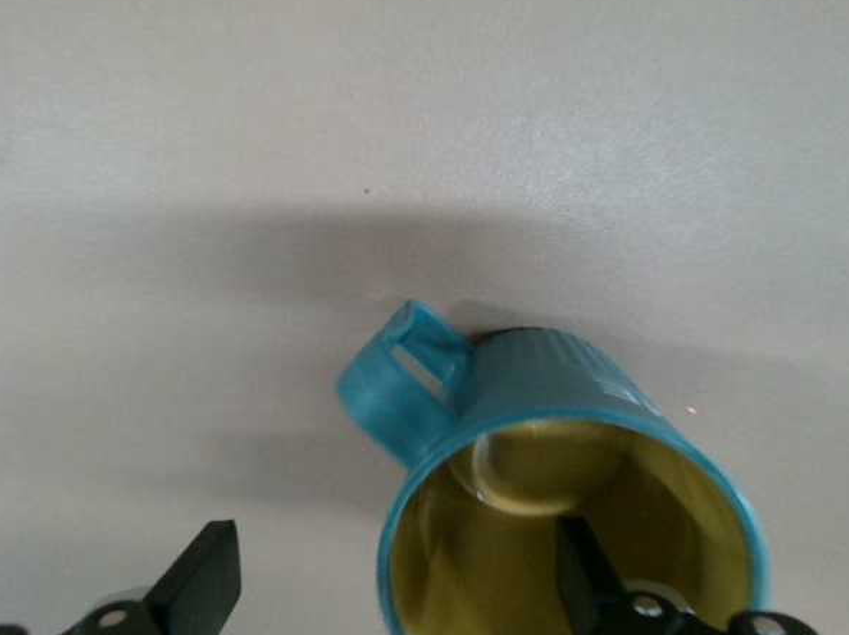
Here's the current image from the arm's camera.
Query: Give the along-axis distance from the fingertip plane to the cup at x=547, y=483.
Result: 0.044 meters
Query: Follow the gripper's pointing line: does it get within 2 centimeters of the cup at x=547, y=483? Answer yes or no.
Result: No
